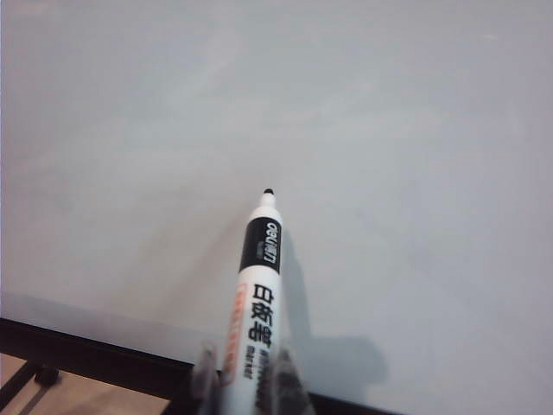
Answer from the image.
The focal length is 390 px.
From where this photo was taken, how far away is the spot at column 3, row 201?
That's 37.7 centimeters.
Tell me the distance between the spot at column 3, row 201 and the spot at column 3, row 24.
Close to 18.8 centimeters.
Would you say the spot at column 3, row 24 sits under 90 centimeters away from the camera? Write 1 for yes and 0 for no.
1
